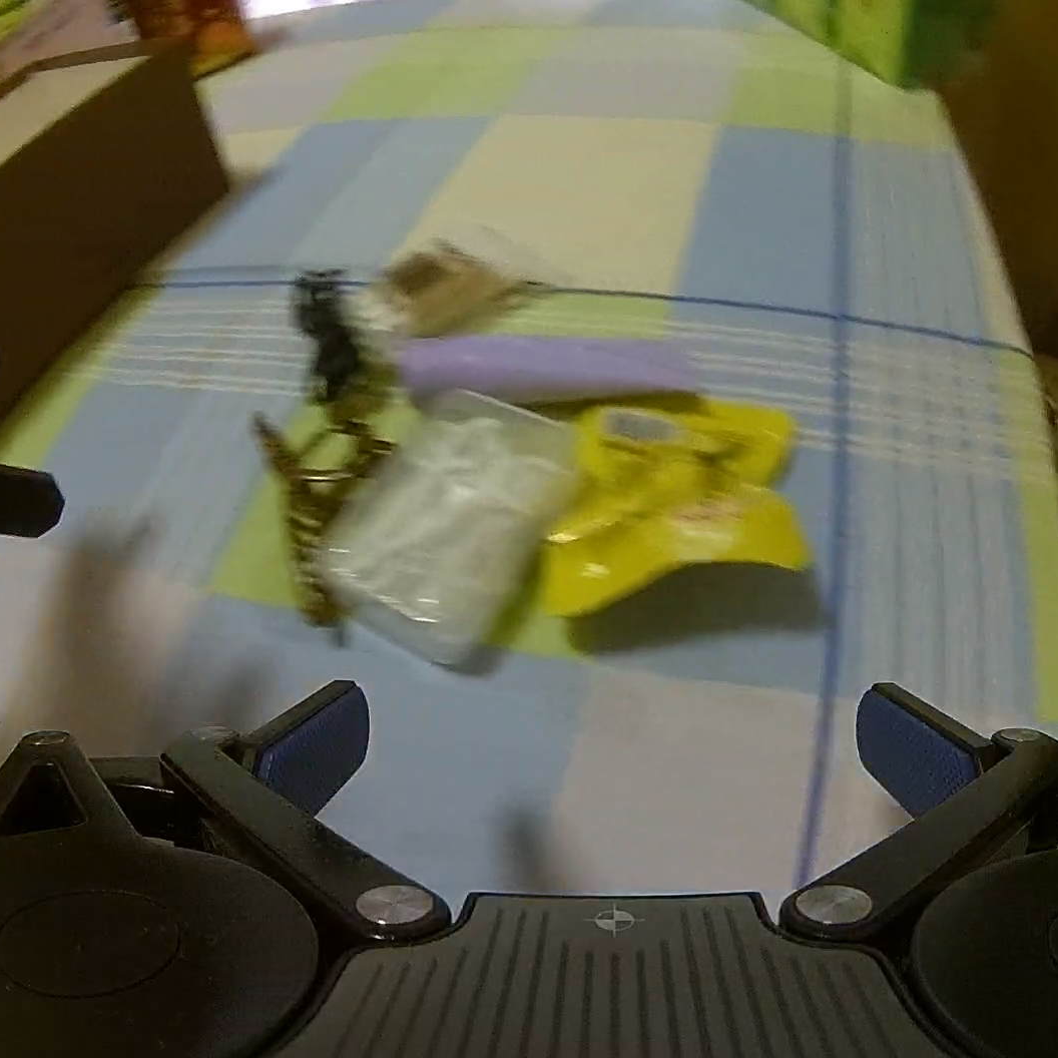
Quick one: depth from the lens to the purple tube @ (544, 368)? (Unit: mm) From the viewpoint of this photo, the purple tube @ (544, 368) is 286 millimeters away.
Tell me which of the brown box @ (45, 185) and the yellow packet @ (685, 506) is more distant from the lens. Comparing the brown box @ (45, 185) with the yellow packet @ (685, 506), the object at greater depth is the brown box.
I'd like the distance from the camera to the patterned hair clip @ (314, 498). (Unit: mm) From the lens, the patterned hair clip @ (314, 498) is about 265 millimeters away.
